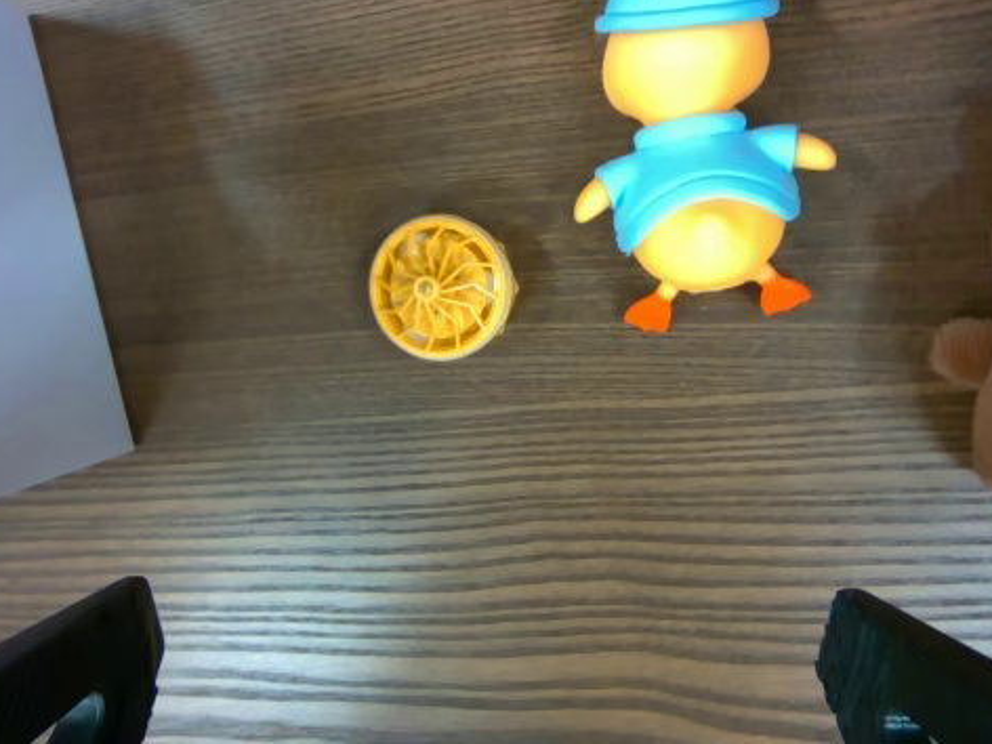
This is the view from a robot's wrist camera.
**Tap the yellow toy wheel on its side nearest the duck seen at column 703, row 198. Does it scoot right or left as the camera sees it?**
Left.

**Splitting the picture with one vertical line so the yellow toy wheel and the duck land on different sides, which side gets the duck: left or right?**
Right.

